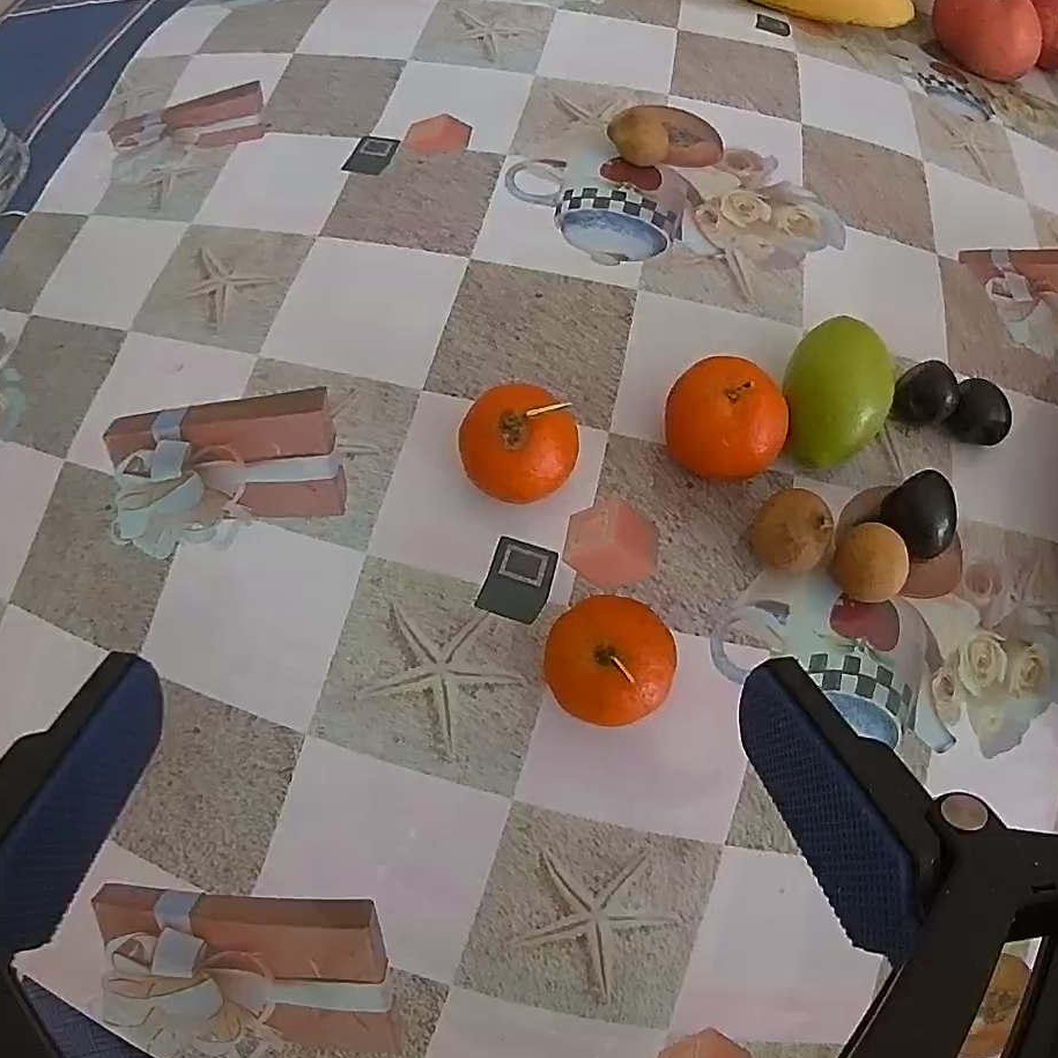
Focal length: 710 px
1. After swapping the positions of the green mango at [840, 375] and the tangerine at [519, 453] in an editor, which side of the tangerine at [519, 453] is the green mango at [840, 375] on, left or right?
left
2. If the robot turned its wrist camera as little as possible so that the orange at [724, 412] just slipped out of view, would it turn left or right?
left
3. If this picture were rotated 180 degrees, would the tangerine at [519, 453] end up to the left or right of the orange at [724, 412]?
right
